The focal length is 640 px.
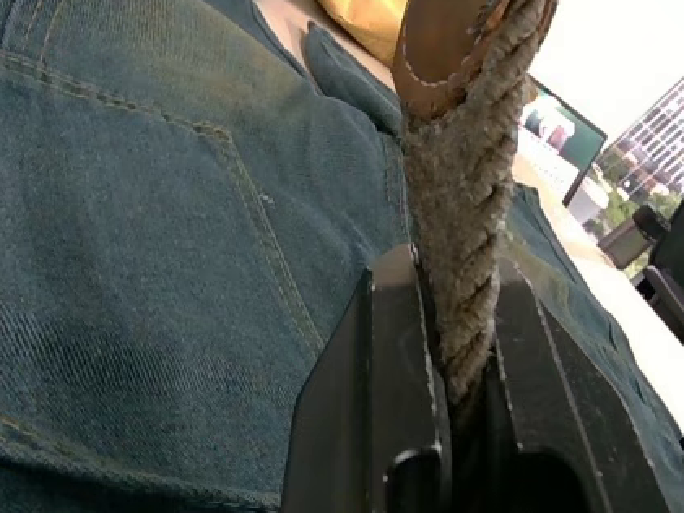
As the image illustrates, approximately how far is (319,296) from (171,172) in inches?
2.67

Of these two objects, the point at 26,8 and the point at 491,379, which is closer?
the point at 491,379

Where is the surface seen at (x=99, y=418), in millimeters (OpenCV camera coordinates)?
(-54, 36, 148)

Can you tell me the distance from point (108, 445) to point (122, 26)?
0.174 metres

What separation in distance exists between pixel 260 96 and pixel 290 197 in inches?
2.51

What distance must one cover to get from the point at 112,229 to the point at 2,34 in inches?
2.98

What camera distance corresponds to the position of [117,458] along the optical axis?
14.4cm

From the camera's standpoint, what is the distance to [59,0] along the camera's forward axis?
0.768ft

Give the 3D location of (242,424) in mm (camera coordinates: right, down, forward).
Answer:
(-26, 45, 174)

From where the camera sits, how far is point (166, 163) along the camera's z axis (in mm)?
223

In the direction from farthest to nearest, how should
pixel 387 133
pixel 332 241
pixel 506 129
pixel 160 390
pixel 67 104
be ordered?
pixel 387 133 → pixel 332 241 → pixel 67 104 → pixel 160 390 → pixel 506 129

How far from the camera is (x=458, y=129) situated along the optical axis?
0.064 meters

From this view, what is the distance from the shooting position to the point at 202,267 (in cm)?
20.5

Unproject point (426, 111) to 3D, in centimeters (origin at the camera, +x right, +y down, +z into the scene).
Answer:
(0.9, -1.6, 6.8)

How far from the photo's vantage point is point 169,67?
262 millimetres

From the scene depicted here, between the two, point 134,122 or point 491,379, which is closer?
point 491,379

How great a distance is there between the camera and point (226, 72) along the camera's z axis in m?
0.294

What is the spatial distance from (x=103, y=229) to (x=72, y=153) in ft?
0.094

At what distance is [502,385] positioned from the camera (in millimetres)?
62

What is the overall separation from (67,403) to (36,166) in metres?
0.074

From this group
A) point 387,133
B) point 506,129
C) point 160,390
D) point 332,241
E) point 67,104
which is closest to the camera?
point 506,129

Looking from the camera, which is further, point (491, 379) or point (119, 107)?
point (119, 107)

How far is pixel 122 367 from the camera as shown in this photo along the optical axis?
0.161 metres
